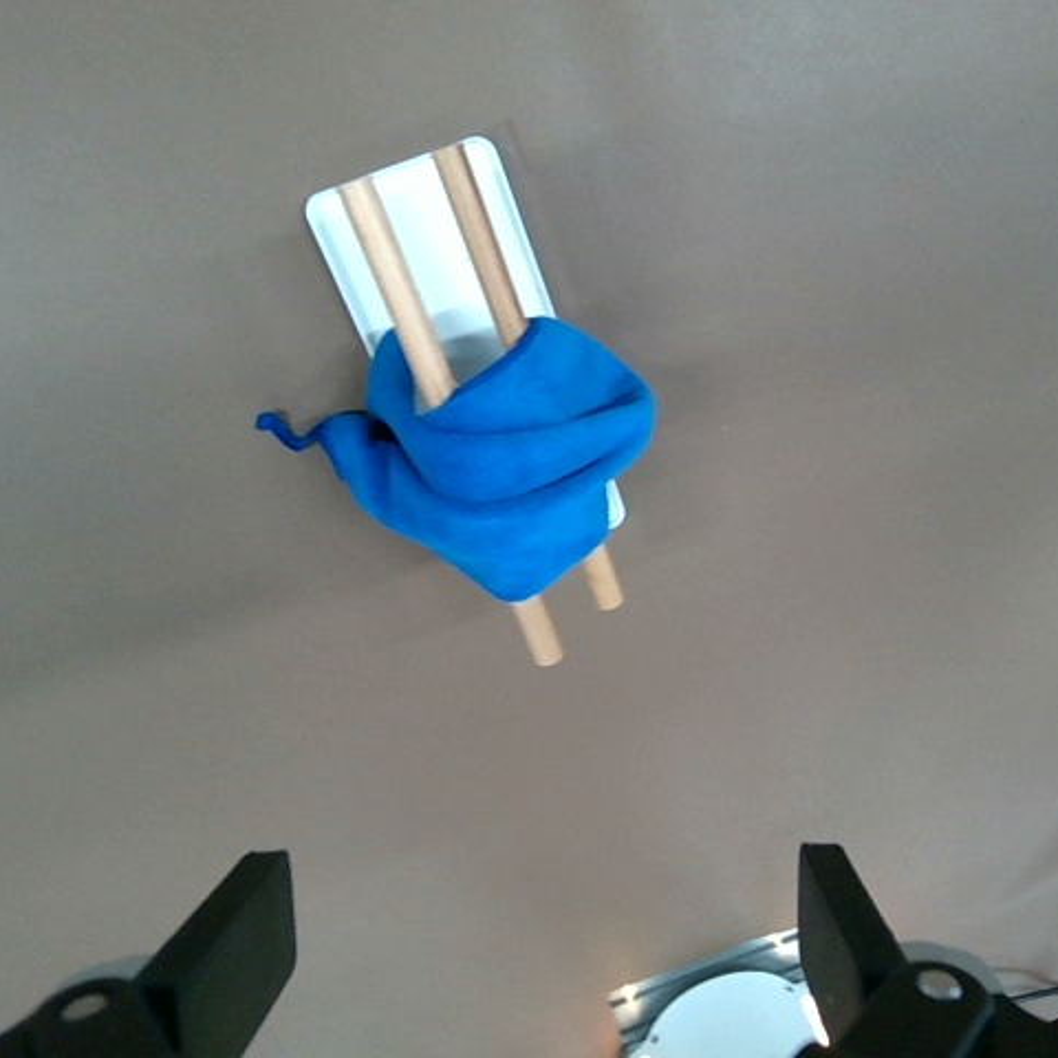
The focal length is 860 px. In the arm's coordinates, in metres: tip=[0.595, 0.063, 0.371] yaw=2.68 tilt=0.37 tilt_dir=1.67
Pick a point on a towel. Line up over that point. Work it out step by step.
Towel: at (492, 479)
Spot straight below the gripper: (472, 481)
Offset right in the picture ≈ 0.008 m
Offset up in the picture ≈ 0.001 m
Picture right, in the arm's axes = (cos(yaw), sin(yaw)) = (cos(2.68), sin(2.68)) = (-0.895, 0.445)
Picture up, in the arm's axes = (-sin(yaw), cos(yaw)) = (-0.445, -0.895)
Move = offset right * picture right + offset up * picture up = 0.008 * (-0.895, 0.445) + 0.001 * (-0.445, -0.895) = (-0.008, 0.003) m
Goal = tip + move = (0.595, 0.063) + (-0.008, 0.003) = (0.587, 0.066) m
Distance to move = sqrt((-0.008)^2 + 0.003^2) = 0.009 m
Lined up to begin with (within 0.02 m)? 0.009 < 0.02, so yes
